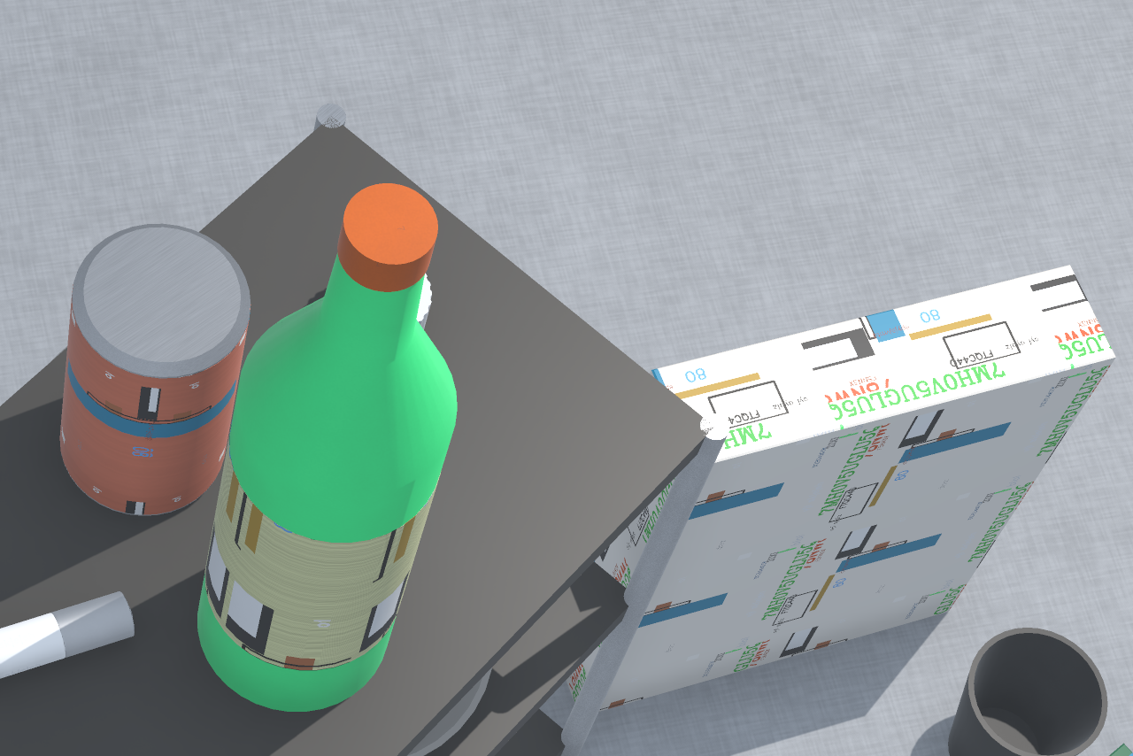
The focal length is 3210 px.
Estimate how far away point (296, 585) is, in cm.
115.4
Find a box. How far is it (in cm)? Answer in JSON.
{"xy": [855, 475], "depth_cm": 149.8}
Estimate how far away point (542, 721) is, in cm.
163.6
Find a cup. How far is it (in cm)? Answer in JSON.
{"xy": [1029, 698], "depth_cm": 168.6}
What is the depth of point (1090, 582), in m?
1.751
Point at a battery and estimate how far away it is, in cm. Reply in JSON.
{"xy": [65, 633], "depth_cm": 123.0}
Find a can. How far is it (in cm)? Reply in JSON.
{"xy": [152, 367], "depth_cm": 117.6}
